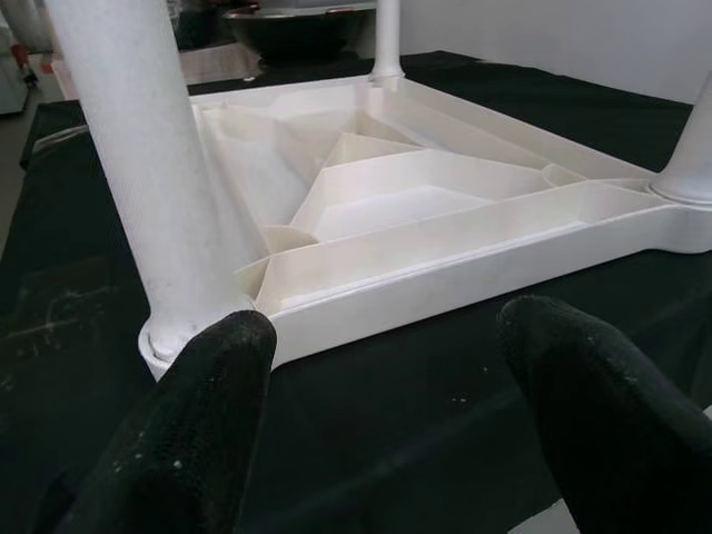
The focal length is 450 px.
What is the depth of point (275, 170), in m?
0.402
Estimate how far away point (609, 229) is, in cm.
25.9
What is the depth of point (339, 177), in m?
0.338
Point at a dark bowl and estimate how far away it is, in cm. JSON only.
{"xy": [270, 38], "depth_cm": 100.3}
